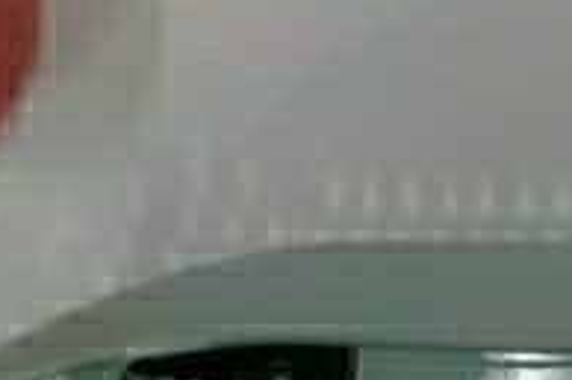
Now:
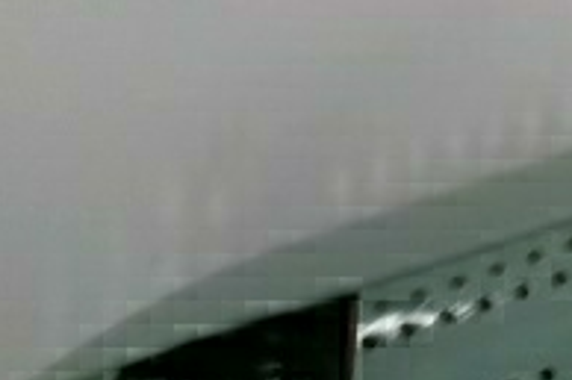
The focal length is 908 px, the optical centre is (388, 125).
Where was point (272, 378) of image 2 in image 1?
on the gripper
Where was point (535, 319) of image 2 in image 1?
out of view
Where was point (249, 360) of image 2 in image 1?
on the gripper
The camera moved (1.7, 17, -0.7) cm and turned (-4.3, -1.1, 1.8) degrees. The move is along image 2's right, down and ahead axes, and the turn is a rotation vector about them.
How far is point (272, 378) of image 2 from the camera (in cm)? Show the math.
In image 1: it moves with the camera, so can't triangulate
Depth ≈ 11.6 cm
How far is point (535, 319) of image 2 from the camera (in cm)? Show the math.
In image 1: out of view, so can't triangulate
Depth ≈ 18.8 cm
